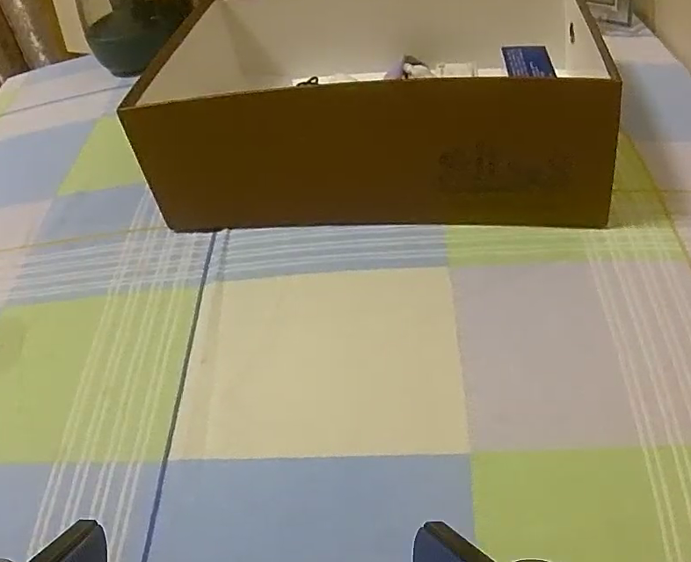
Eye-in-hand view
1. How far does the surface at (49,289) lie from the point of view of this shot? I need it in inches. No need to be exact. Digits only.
20
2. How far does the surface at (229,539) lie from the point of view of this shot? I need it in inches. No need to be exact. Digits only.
13
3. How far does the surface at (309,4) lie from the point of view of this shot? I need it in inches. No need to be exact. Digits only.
24
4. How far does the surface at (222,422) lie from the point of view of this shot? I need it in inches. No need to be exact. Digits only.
15
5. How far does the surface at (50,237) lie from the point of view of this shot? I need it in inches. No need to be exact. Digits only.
22
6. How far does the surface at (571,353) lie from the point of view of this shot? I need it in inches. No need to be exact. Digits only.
15
